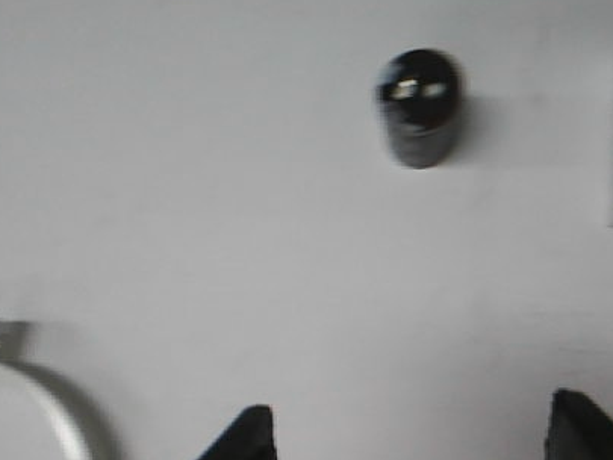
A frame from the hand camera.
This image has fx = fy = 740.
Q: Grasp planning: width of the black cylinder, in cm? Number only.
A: 2.8
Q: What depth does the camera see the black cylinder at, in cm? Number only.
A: 25.8
